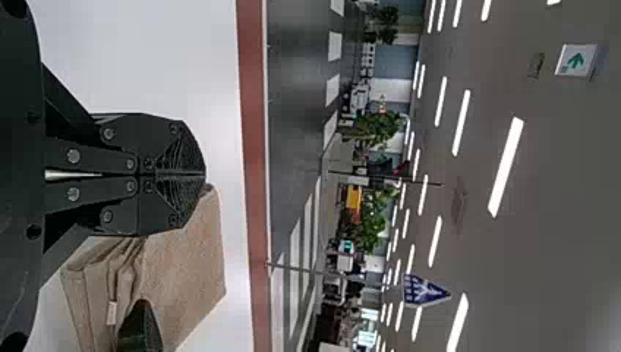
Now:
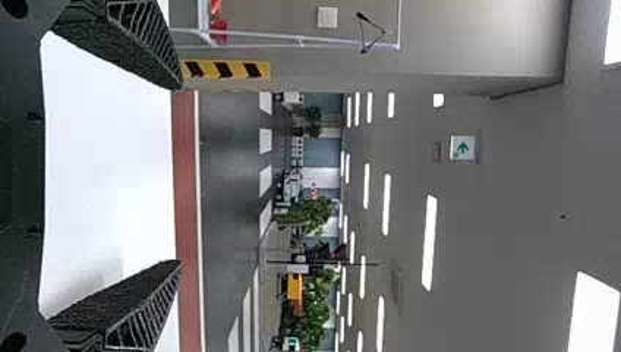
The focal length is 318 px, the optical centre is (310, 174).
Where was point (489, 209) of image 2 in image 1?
[593, 137]
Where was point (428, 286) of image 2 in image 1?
[494, 213]
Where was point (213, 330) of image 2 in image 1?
[277, 227]
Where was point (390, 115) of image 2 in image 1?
[484, 17]
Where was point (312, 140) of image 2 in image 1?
[385, 47]
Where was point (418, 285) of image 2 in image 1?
[483, 210]
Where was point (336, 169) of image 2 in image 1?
[408, 81]
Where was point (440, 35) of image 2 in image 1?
out of view
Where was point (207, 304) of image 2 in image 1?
[272, 204]
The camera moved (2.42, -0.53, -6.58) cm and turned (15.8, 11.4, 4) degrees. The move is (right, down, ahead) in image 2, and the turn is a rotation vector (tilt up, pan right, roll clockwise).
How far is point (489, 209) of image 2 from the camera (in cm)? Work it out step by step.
Same point in image 1: (593, 137)
Lens distortion: small
Corrected for the turn = (593, 137) rotated by (-15.8, -11.4, -4) degrees = (495, 209)
Disparity in x = 495 - 489 = 6 px, too small to triangulate
Depth ≈ 285.4 cm
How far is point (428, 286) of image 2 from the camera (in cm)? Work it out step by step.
Same point in image 1: (494, 213)
Lens distortion: small
Corrected for the turn = (494, 213) rotated by (-15.8, -11.4, -4) degrees = (431, 289)
Disparity in x = 431 - 428 = 3 px, too small to triangulate
Depth ≈ 423.5 cm
